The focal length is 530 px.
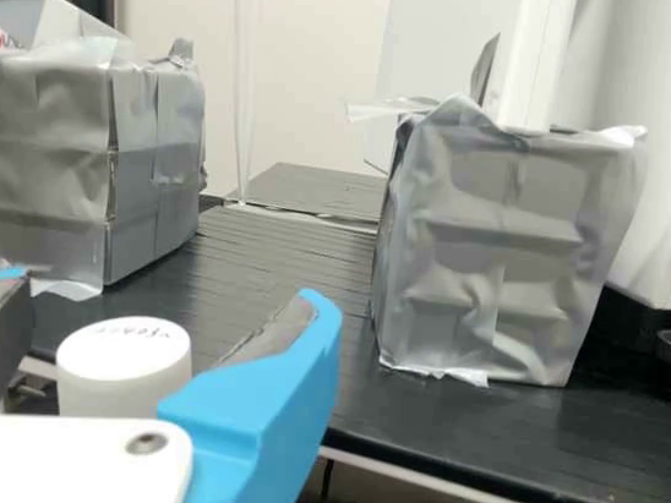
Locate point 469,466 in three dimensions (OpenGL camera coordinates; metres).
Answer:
(0.047, -0.077, -0.193)

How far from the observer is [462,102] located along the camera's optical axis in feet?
0.696

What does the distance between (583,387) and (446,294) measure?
0.082 metres

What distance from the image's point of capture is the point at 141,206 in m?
0.298

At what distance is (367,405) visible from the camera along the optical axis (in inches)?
8.63

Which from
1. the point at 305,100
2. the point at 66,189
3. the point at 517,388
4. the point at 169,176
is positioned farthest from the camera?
the point at 305,100

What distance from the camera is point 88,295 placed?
0.280 m

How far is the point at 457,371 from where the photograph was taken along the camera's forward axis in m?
0.250

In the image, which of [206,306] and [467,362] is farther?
[206,306]

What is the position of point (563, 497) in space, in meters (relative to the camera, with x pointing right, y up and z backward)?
(0.077, -0.084, -0.186)

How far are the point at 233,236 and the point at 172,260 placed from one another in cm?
7.1

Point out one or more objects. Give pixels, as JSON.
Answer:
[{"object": "round white cap", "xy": [124, 366]}]

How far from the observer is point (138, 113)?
0.280 metres

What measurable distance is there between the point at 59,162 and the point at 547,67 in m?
0.231

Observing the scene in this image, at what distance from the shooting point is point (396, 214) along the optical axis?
234 millimetres

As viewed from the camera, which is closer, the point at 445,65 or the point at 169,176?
the point at 169,176

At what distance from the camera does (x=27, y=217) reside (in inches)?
11.13

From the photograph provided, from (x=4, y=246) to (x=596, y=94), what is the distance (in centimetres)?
32.6
